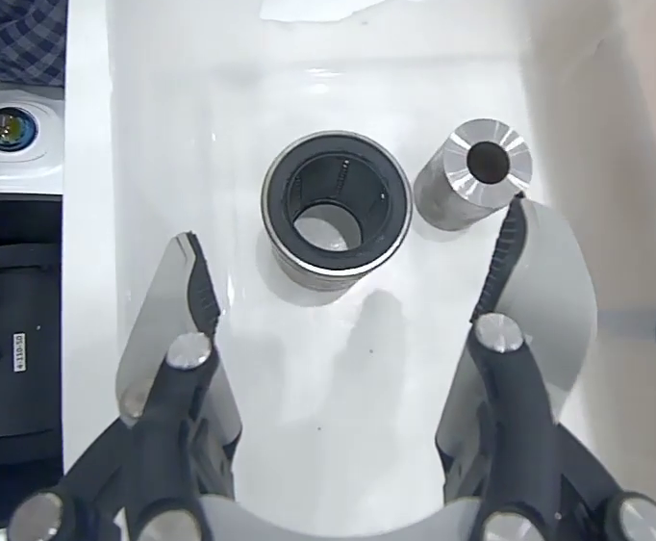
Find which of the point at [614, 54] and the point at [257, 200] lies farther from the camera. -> Of the point at [614, 54] and the point at [257, 200], the camera is farther from the point at [257, 200].
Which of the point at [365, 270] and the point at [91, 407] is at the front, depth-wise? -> Checking the point at [365, 270] against the point at [91, 407], the one with less depth is the point at [365, 270].
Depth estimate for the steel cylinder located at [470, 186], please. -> Relative to the camera, the steel cylinder located at [470, 186] sits at a depth of 17.6 cm.
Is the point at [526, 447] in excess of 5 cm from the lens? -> yes
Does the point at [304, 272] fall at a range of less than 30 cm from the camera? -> yes
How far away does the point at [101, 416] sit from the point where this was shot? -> The picture puts the point at [101, 416] at a depth of 20.8 cm.
